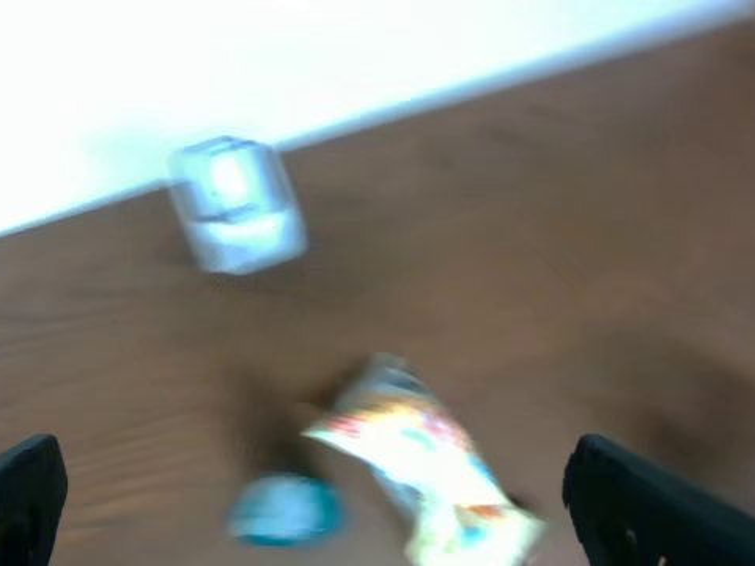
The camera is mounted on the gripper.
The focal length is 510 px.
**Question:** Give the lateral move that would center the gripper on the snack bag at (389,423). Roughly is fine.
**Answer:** right: 6 centimetres

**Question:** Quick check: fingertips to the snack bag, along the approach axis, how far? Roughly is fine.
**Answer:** approximately 26 centimetres

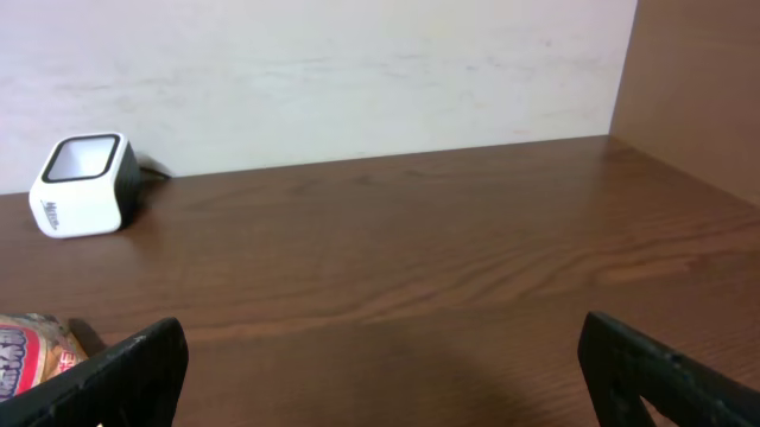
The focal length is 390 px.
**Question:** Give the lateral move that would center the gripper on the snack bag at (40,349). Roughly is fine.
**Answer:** left: 22 centimetres

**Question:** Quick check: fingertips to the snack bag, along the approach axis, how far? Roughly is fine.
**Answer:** approximately 11 centimetres

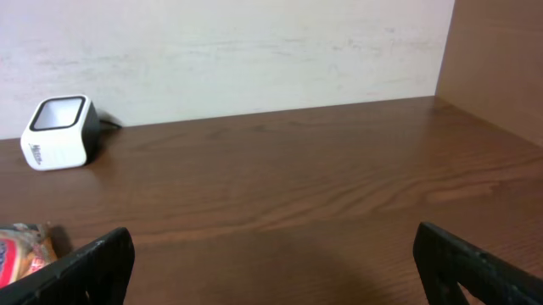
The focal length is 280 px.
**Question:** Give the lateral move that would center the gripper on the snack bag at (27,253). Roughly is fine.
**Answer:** left: 22 centimetres

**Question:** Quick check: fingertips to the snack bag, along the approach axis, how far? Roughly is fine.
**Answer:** approximately 11 centimetres

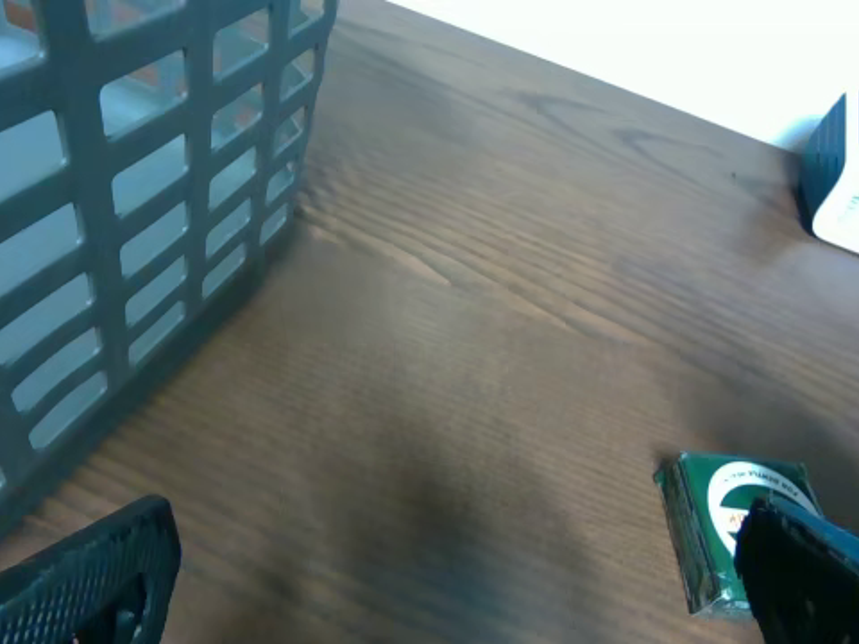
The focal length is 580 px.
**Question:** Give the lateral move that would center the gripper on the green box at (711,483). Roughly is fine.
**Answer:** right: 11 centimetres

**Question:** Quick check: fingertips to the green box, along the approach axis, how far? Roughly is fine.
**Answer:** approximately 12 centimetres

